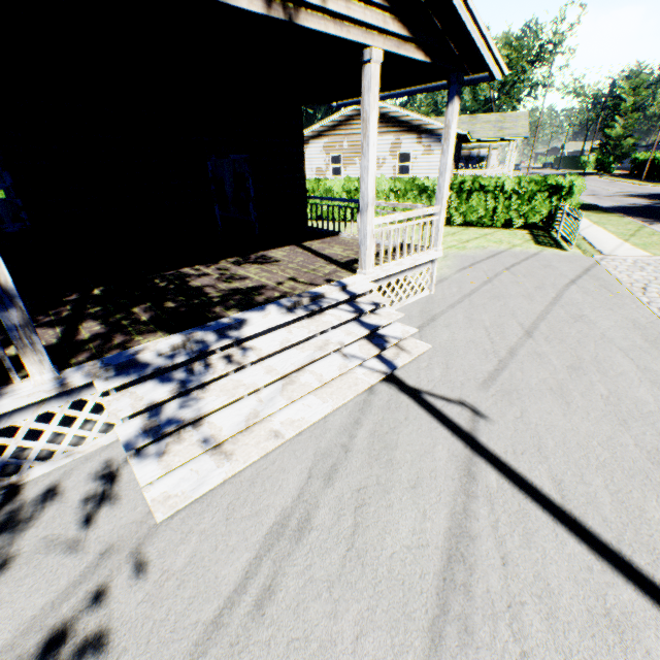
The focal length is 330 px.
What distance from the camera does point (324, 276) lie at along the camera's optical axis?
21.6 ft

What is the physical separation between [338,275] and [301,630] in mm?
5340

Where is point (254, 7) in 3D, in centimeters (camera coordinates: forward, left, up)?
(359, 83, 351)

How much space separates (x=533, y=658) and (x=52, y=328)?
250 inches

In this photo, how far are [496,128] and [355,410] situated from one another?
1349 inches

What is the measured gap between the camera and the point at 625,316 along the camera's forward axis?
6938 millimetres

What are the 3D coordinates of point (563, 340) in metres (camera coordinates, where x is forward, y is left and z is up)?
(6.07, -4.30, -0.20)

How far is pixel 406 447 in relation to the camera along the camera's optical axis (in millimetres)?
3916

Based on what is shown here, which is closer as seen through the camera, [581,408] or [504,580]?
[504,580]

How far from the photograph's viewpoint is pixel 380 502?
3285 millimetres

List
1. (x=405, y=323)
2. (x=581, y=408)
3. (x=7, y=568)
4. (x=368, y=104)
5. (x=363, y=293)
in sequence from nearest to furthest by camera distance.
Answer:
(x=7, y=568)
(x=581, y=408)
(x=368, y=104)
(x=363, y=293)
(x=405, y=323)

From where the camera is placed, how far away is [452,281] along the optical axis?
9188 millimetres

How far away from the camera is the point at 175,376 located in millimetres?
3947

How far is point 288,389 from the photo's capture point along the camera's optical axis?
171 inches

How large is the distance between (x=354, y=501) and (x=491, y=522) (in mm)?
1286

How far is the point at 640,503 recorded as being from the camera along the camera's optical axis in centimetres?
321

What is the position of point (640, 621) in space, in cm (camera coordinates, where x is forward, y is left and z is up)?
(240, -227, -212)

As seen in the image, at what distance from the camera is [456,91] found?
6426mm

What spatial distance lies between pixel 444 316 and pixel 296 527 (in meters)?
5.39

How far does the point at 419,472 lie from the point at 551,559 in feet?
4.15

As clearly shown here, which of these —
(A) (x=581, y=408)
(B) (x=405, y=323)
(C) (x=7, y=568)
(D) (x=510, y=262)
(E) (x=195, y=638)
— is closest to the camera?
(E) (x=195, y=638)

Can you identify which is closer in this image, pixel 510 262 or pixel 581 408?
pixel 581 408

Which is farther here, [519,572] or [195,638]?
[519,572]
